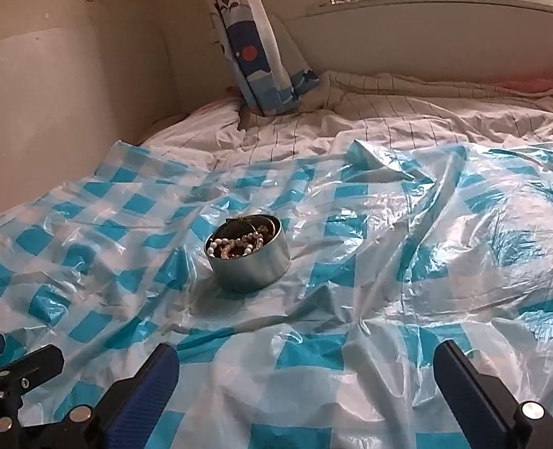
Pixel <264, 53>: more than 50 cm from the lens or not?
Yep
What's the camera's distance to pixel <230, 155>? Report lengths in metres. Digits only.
0.863
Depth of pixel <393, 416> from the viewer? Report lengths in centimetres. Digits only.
15.4
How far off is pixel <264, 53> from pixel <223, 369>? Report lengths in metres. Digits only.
1.024
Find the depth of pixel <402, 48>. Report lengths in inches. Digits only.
38.4
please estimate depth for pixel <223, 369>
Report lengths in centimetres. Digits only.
24.1
